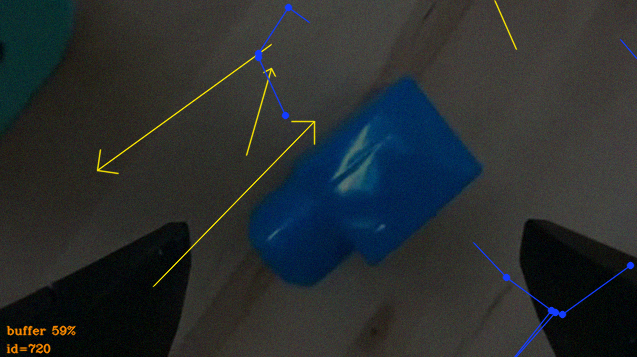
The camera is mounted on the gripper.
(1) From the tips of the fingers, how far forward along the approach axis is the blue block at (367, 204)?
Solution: Around 0.02 meters.
